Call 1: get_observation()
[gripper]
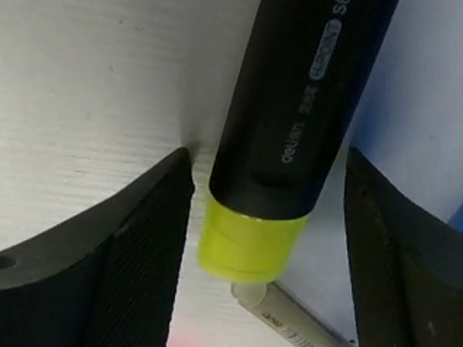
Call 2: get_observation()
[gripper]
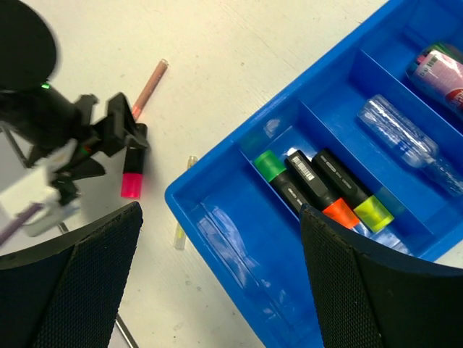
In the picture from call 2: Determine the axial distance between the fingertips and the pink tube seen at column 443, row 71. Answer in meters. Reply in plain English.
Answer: Counting only the direction the gripper points, the pink tube seen at column 443, row 71 is ahead of the jaw tips by 0.183 metres.
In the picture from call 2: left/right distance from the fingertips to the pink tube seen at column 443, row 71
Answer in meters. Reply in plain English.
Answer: Taken left-right from the claw, the pink tube seen at column 443, row 71 is located 0.219 metres to the right.
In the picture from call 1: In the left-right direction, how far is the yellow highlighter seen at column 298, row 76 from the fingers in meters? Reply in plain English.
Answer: The horizontal offset in the image from the tool tip to the yellow highlighter seen at column 298, row 76 is 0.008 metres to the right.
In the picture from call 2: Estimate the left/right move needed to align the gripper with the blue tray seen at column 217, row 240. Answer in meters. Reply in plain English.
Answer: To be in line with the blue tray seen at column 217, row 240, the fingertips should slide 0.011 metres to the left.
